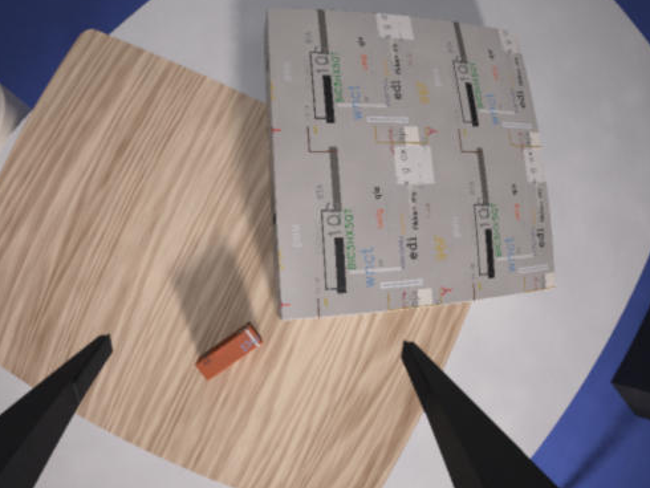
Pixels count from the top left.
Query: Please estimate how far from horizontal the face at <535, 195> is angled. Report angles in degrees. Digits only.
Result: 0
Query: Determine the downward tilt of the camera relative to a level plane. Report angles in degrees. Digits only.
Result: 78
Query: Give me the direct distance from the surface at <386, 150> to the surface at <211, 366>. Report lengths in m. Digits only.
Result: 0.21
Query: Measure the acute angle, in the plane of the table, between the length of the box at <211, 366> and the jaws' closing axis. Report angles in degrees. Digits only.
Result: 36
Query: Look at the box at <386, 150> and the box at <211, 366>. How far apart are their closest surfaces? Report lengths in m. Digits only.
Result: 0.02
